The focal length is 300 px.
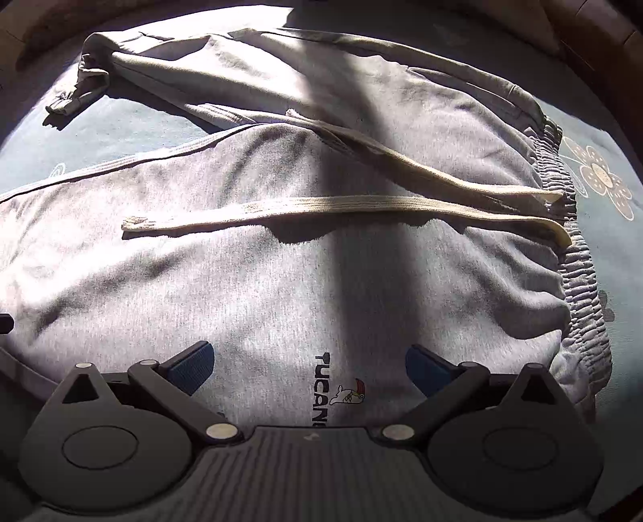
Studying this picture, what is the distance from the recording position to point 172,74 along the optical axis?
0.268 metres

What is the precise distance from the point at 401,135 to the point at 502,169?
0.098 meters

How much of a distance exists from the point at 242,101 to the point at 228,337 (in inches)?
8.72

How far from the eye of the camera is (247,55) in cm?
29.3

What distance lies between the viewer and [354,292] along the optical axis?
18.2 cm

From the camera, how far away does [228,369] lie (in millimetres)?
161

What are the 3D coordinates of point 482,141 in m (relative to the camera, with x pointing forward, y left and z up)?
(0.234, -0.165, 0.126)

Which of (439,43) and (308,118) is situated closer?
(308,118)

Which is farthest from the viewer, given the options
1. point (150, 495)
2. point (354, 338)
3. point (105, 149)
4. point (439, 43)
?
point (439, 43)

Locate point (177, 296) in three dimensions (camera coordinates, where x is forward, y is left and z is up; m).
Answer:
(0.176, 0.086, -0.017)

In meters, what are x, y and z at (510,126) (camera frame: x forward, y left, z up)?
(0.255, -0.227, 0.166)

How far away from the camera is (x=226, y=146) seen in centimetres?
21.0

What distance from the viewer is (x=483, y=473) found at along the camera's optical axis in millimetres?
38

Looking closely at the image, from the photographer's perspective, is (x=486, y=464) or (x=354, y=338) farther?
(x=354, y=338)

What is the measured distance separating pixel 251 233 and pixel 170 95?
0.217 metres

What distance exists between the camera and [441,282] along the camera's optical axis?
0.601 feet

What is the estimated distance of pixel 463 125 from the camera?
0.247 metres

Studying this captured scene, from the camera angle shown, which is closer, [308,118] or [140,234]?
[140,234]

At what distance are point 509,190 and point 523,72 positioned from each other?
0.401 metres

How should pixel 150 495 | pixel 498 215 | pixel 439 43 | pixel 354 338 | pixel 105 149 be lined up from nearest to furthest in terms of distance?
pixel 150 495 → pixel 354 338 → pixel 498 215 → pixel 105 149 → pixel 439 43

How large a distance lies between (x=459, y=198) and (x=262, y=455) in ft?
0.738

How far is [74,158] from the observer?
0.229m

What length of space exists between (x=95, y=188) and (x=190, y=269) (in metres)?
0.142
